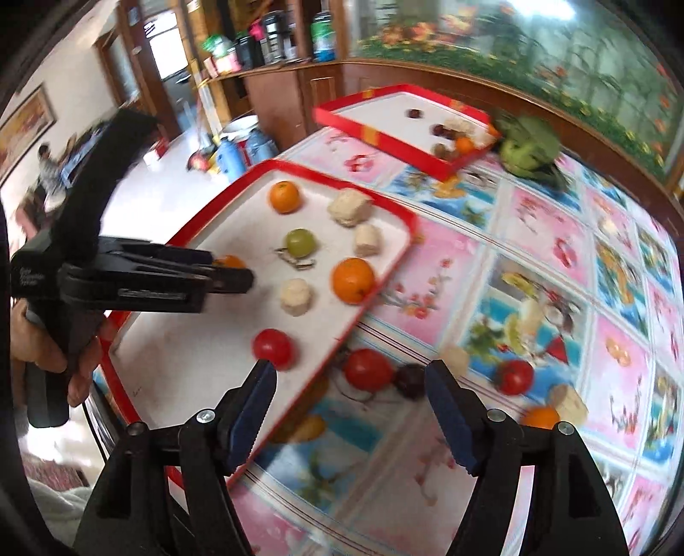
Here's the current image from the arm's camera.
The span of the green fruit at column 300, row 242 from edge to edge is three centimetres.
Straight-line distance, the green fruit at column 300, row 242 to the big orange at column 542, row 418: twenty-four centimetres.
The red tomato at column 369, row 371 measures three centimetres across.
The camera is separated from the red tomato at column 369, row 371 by seventeen centimetres.
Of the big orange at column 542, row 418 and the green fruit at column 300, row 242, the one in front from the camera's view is the big orange.
